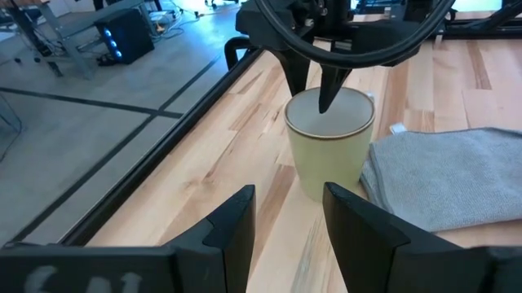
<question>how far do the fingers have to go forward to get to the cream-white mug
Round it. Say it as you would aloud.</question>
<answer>fifteen centimetres</answer>
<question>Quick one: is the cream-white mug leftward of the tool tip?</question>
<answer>no</answer>
